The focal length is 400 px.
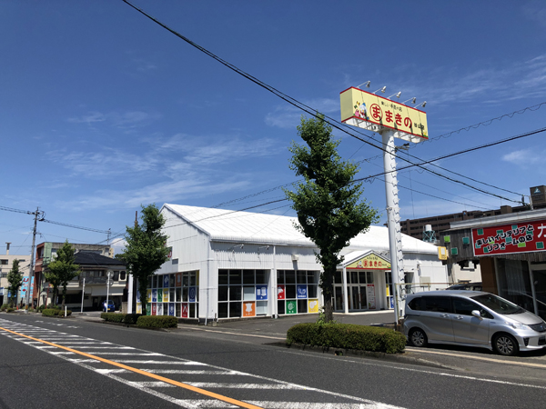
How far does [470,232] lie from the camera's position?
15.5 metres

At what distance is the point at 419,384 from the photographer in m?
7.30

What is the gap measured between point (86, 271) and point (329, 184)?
171 feet

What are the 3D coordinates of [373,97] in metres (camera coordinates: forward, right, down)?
(23.86, 6.06, -6.44)

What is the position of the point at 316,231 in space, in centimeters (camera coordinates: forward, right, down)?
(1455, 159, 99)

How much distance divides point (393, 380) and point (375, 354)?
140 inches

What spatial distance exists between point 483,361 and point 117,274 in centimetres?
5846

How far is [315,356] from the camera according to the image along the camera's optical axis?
11070 millimetres

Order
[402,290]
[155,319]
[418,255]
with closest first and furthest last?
[402,290] → [155,319] → [418,255]

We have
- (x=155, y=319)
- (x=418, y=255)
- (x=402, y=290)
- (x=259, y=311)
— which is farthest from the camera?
(x=418, y=255)

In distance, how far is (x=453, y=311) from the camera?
12.0 m

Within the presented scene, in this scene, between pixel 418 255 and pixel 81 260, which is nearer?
pixel 418 255

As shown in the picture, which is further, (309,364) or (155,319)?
(155,319)

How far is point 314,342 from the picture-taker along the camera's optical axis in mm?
12773

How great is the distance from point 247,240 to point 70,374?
63.3 ft

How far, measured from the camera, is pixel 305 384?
23.6 ft

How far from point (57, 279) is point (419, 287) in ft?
116

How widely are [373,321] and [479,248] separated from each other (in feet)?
29.4

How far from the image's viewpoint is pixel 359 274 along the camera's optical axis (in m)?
32.5

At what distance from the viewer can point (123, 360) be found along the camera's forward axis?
10047mm

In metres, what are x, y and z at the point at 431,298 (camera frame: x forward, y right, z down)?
(12.78, 5.13, 3.04)

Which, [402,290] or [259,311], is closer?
[402,290]

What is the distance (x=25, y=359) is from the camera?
10.5 meters
